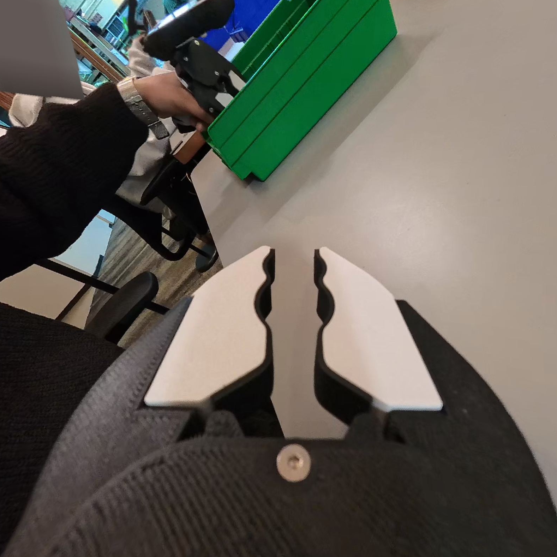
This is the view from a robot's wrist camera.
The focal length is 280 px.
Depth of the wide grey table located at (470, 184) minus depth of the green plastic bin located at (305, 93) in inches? about -6.4 inches
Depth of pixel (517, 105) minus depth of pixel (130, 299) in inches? about -8.6 inches
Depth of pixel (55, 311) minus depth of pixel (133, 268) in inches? about 21.2 inches
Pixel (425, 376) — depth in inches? about 2.7 inches
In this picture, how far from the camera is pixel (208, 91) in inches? about 14.4 inches
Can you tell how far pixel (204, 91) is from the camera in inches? about 14.3 inches
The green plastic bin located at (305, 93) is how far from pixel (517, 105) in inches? about 9.4 inches
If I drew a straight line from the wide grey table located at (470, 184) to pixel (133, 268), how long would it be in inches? about 132.1 inches
